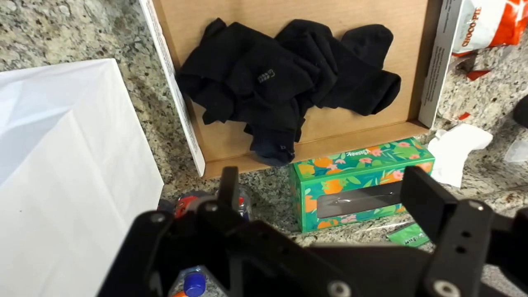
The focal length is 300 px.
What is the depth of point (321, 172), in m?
0.483
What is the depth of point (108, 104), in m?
0.372
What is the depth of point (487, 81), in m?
0.524
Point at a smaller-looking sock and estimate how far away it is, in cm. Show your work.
Position in the image: (272, 144)
Edges: (251, 143), (293, 150)
Span in the image = √((293 − 251)² + (150 − 143)²) = 43 px
Physical span ≈ 6.6 cm
Depth = focal length × physical span ÷ span in the image = 300 × 6.6 ÷ 43 = 46.0 cm
